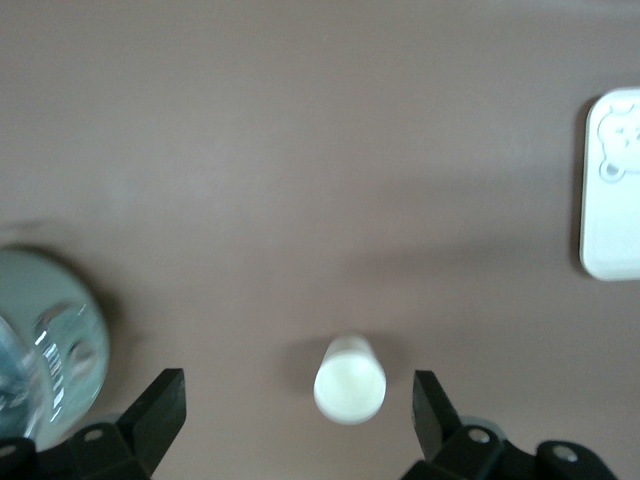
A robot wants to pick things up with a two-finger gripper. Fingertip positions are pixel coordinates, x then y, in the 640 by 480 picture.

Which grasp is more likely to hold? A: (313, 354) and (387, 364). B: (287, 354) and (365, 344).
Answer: A

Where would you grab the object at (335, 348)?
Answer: [[309, 380], [387, 372]]

